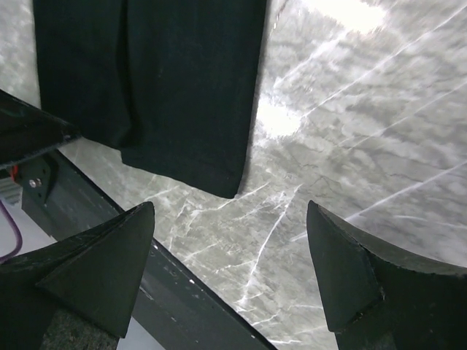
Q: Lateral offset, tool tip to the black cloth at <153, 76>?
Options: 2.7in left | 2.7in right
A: 2.7in left
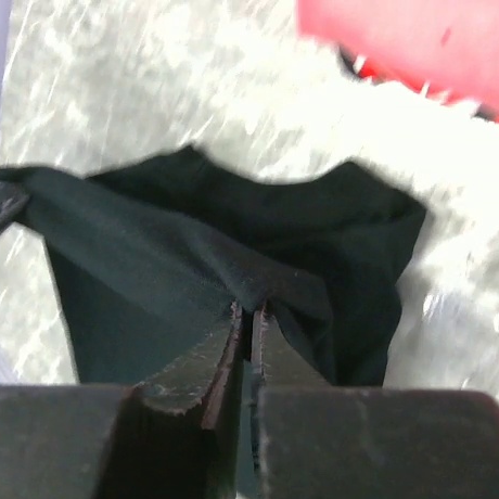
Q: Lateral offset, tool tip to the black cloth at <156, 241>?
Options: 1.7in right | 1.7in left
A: 1.7in left
